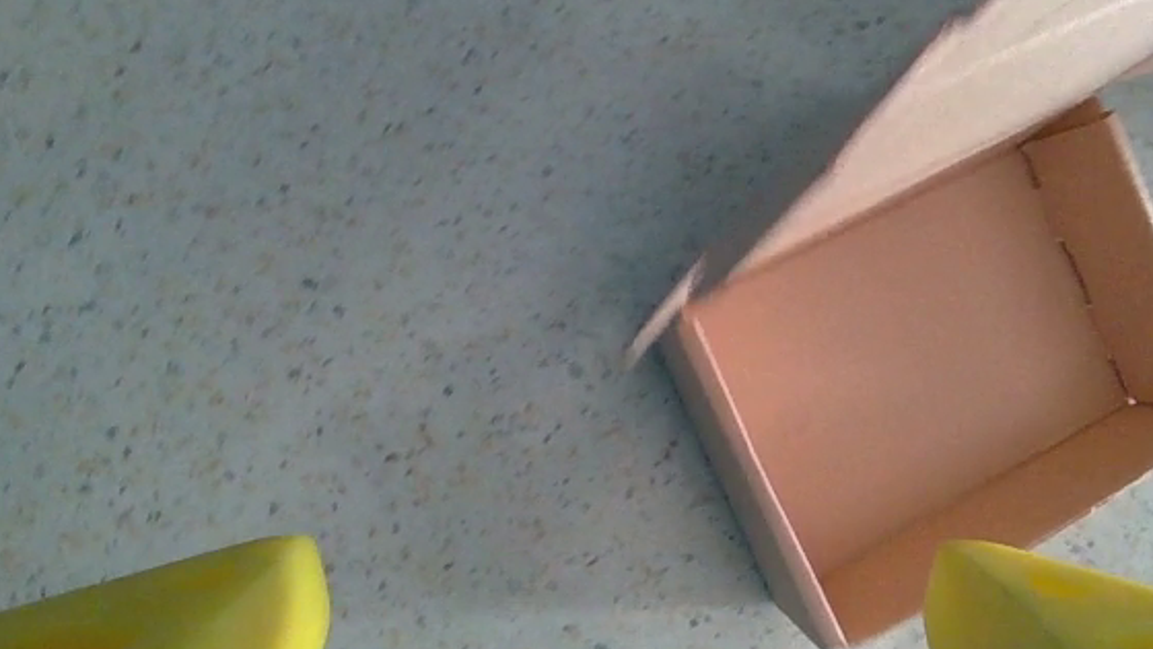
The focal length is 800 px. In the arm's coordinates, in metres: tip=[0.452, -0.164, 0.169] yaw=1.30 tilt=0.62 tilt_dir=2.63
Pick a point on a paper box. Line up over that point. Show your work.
Paper box: at (954, 349)
Spot straight below the gripper: (539, 465)
Gap right in the picture ≈ 0.136 m
Gap up in the picture ≈ 0.037 m
Picture right, in the arm's axes = (cos(yaw), sin(yaw)) = (cos(1.30), sin(1.30)) = (0.267, 0.964)
Picture up, in the arm's axes = (-sin(yaw), cos(yaw)) = (-0.964, 0.267)
Move = gap right × picture right + gap up × picture up = 0.136 × (0.267, 0.964) + 0.037 × (-0.964, 0.267) = (0.001, 0.141) m
Target = tip + move = (0.452, -0.164) + (0.001, 0.141) = (0.453, -0.023) m
Distance to move = √(0.001² + 0.141²) = 0.141 m
Lined up before moving (within 0.02 m)? 0.141 ≥ 0.02, so no
